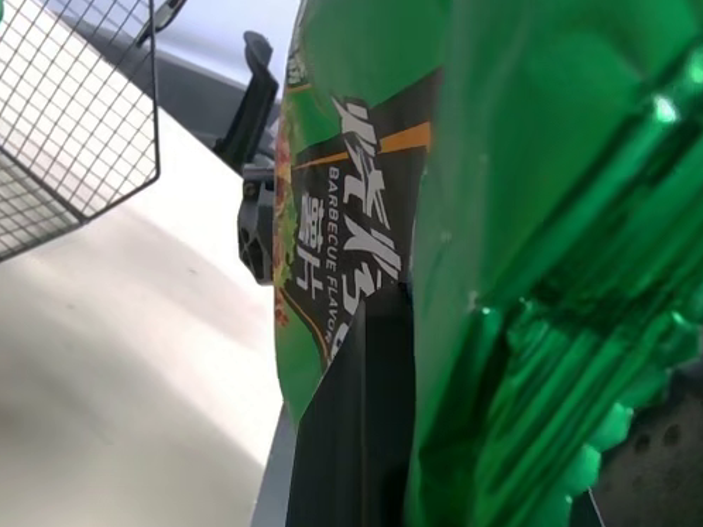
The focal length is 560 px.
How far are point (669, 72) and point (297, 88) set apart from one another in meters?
0.105

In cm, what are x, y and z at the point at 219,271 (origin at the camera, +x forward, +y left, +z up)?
(51.6, 12.2, -0.8)

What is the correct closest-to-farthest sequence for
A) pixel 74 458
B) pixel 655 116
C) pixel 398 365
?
1. pixel 655 116
2. pixel 398 365
3. pixel 74 458

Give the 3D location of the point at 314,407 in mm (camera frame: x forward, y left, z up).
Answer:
(76, 5, -20)

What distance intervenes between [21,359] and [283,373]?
0.204 m

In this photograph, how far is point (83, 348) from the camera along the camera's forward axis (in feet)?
1.085

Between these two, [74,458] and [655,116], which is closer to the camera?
[655,116]

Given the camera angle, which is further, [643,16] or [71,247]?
[71,247]

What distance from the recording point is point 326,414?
7.3 cm

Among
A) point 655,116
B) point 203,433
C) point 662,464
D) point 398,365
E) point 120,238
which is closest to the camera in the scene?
point 655,116

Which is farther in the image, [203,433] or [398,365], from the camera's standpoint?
[203,433]

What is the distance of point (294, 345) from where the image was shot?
0.506 feet

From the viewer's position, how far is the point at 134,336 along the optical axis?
370 mm

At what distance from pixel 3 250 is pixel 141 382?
119 millimetres

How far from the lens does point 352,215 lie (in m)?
0.118

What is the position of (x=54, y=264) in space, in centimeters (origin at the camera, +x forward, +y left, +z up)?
(36.6, 19.7, -0.1)

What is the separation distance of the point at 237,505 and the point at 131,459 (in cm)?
6.8

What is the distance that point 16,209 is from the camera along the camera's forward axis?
37.8 cm

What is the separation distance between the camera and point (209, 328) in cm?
43.8

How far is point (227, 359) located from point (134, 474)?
13.9 centimetres

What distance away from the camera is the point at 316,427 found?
7.3 centimetres

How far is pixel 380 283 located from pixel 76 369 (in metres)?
0.269

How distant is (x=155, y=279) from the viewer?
0.436 meters
